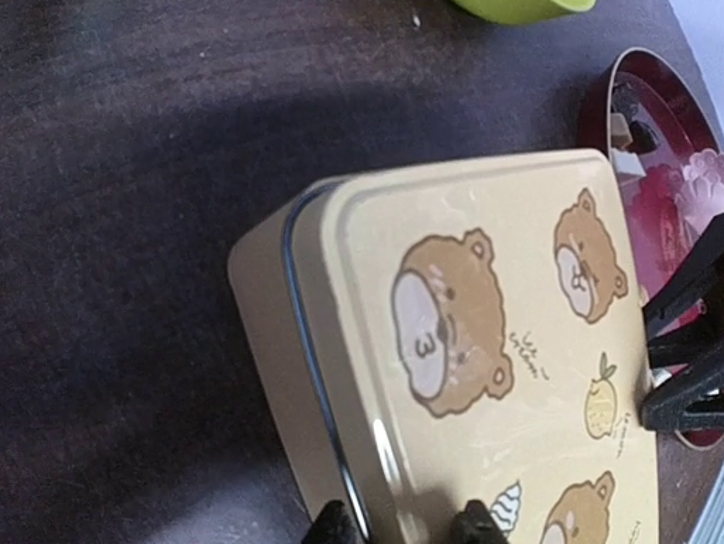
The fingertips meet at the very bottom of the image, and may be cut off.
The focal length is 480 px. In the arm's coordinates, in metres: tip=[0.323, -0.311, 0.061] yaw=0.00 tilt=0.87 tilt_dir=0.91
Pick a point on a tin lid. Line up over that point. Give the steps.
Tin lid: at (481, 274)
Spot straight below the gripper: (403, 522)
Offset right in the image ≈ 0.014 m
Offset up in the image ≈ 0.054 m
Image right, in the arm's axes = (cos(yaw), sin(yaw)) = (cos(0.00), sin(0.00)) = (1.000, 0.000)
Image up, in the arm's axes = (-sin(yaw), cos(yaw)) = (0.000, 1.000)
Move = offset right × image right + offset up × image up = 0.014 × (1.000, 0.000) + 0.054 × (0.000, 1.000) = (0.014, 0.054) m
Target = tip + move = (0.323, -0.311) + (0.014, 0.054) = (0.337, -0.257) m
Distance to move = √(0.014² + 0.054²) = 0.056 m
Already lined up (within 0.02 m)? 0.056 ≥ 0.02, so no
